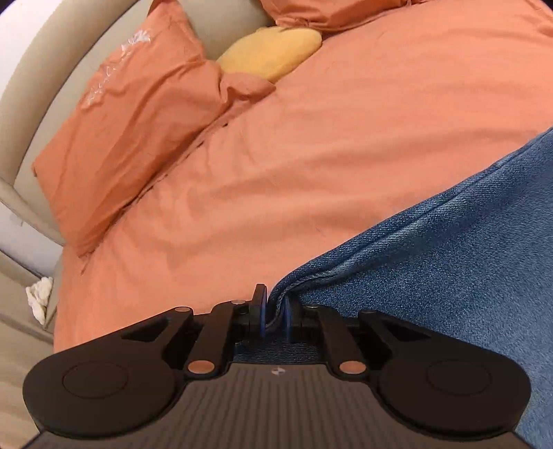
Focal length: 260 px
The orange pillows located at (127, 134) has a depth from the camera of 16.1 inches.
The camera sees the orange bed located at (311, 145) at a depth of 10.7 inches.
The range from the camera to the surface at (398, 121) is 8.8 inches.
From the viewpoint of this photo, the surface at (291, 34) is 15.5 inches away.
